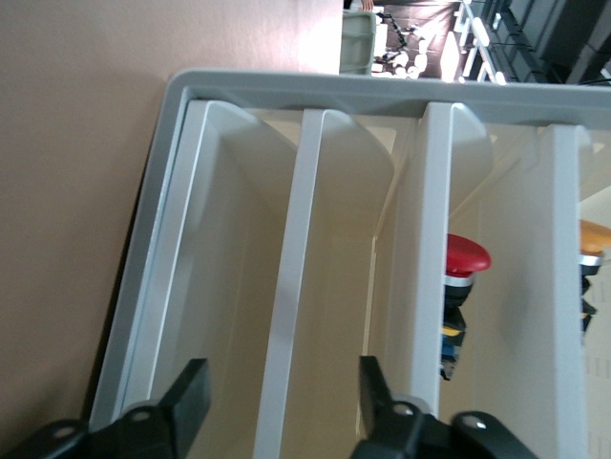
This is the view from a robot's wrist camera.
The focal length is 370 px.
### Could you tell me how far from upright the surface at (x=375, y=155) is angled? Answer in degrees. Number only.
8

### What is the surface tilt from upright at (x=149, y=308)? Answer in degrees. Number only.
12

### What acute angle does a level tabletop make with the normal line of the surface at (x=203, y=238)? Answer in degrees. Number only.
87

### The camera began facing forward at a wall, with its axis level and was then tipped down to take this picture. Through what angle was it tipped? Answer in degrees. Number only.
7

